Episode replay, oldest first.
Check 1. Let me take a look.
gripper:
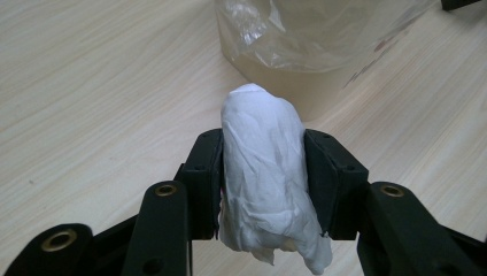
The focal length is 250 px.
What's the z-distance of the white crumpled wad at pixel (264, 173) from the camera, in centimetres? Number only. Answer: 9
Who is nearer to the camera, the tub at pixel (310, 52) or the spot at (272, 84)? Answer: tub at pixel (310, 52)
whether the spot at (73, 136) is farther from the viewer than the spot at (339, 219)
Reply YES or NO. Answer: YES
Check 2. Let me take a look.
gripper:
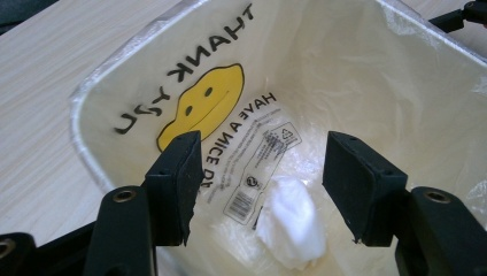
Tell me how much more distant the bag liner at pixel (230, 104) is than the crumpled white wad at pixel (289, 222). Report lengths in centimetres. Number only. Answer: 3
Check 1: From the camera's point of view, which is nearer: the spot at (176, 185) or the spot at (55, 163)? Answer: spot at (176, 185)
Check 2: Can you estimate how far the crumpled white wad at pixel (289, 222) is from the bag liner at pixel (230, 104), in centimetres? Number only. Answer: 12
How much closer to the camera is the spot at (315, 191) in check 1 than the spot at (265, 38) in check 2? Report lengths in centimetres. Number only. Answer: 10
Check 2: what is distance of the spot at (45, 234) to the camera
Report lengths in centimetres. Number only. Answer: 22
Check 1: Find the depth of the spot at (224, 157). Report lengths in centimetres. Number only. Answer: 10
